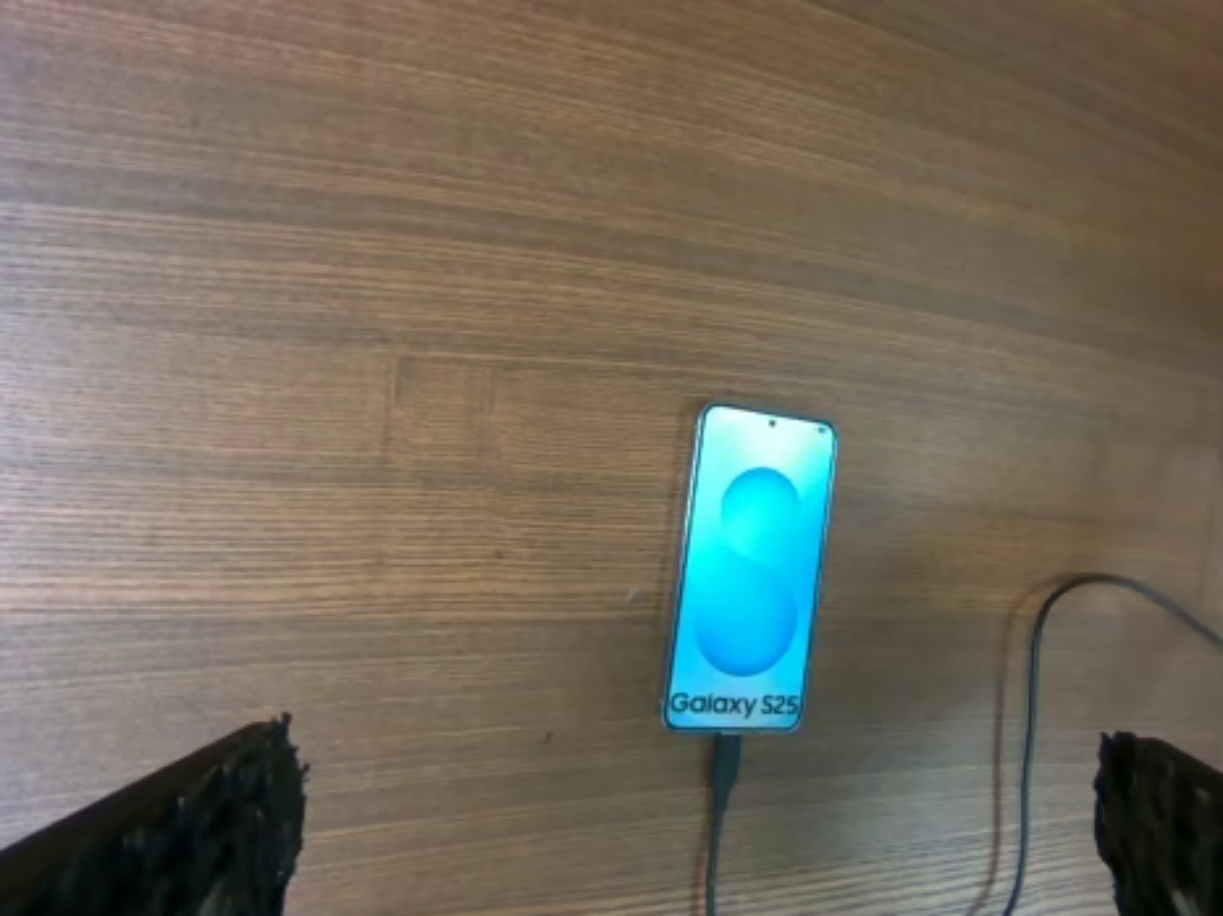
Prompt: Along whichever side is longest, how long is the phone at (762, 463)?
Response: About 145 millimeters

